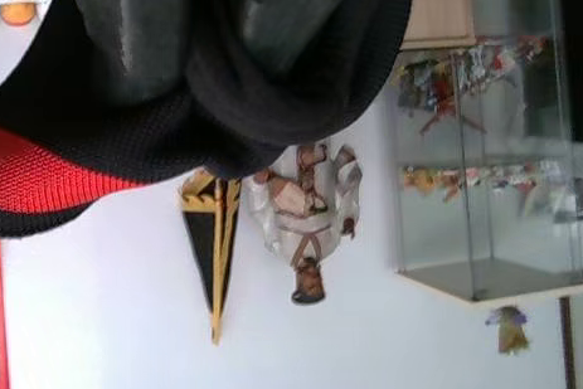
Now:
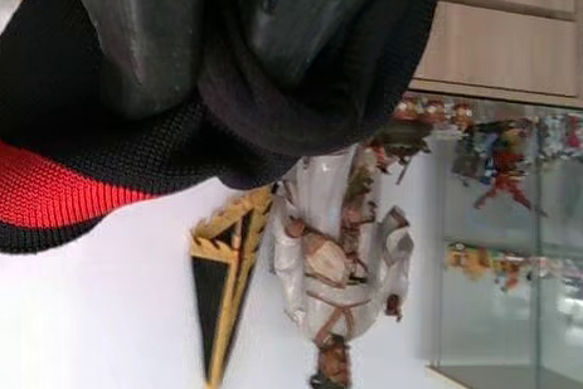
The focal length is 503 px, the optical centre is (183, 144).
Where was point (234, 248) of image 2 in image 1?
[217, 199]
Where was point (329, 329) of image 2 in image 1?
[300, 253]
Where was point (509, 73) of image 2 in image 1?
hidden
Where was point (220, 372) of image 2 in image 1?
[221, 302]
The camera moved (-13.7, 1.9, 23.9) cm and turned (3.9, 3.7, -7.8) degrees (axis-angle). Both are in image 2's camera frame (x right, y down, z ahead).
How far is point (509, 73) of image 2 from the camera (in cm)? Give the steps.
In image 1: hidden, so can't triangulate
Estimated depth ≈ 93.0 cm
